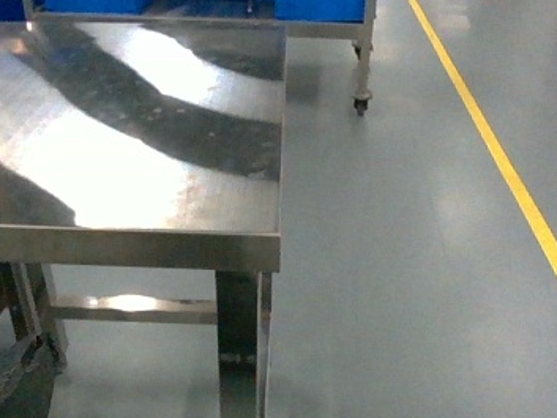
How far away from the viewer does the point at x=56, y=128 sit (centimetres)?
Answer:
68.9 cm
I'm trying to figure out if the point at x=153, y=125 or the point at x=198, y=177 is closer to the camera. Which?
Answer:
the point at x=198, y=177
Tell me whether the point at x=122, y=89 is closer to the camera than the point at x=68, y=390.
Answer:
yes
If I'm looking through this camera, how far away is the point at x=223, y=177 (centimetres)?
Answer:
59.4 cm
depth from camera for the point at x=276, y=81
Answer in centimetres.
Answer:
82.7 cm
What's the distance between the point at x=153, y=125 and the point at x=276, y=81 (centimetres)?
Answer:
20.1 cm
